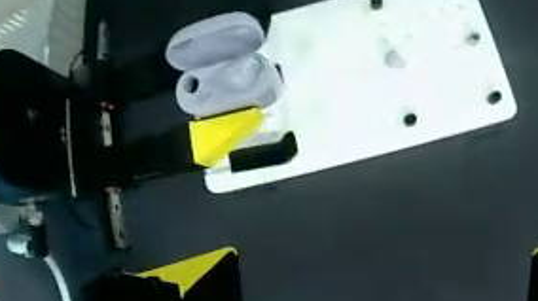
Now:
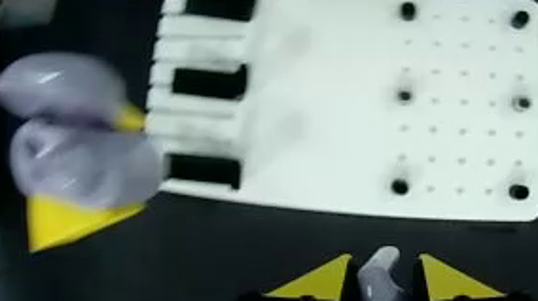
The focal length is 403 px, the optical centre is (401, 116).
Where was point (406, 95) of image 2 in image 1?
[392, 58]
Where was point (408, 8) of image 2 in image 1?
[376, 0]
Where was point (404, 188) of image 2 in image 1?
[413, 119]
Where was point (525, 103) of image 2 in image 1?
[476, 37]
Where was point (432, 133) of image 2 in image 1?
[419, 77]
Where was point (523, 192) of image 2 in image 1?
[497, 96]
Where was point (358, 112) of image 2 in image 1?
[363, 79]
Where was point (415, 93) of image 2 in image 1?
[398, 55]
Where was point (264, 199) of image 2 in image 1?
[311, 168]
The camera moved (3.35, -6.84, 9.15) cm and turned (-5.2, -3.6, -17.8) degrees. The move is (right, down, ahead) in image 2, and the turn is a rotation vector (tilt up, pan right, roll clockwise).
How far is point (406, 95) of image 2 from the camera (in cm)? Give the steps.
Match in image 1: (392, 58)
Lens distortion: small
Without the rotation = (392, 58) rotated by (5.2, 3.6, 17.8) degrees = (441, 24)
Disparity in y = 24 - 95 = -71 px
Pixels from centre = 24 - 116 = -92 px
Depth = (focal length × move down - pixels from centre × move ahead) / disparity = (403 × (-6.84) - (-92) × 9.15) / (-71) = (-2756.52 - (-841.8)) / (-71) = -1914.72 / (-71) = 27.0 cm
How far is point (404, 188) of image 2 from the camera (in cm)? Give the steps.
Match in image 1: (413, 119)
Lens distortion: small
Without the rotation = (413, 119) rotated by (5.2, 3.6, 17.8) degrees = (442, 90)
Disparity in y = 90 - 188 = -98 px
Pixels from centre = 90 - 116 = -26 px
Depth = (focal length × move down - pixels from centre × move ahead) / disparity = (403 × (-6.84) - (-26) × 9.15) / (-98) = (-2756.52 - (-237.9)) / (-98) = -2518.62 / (-98) = 25.7 cm
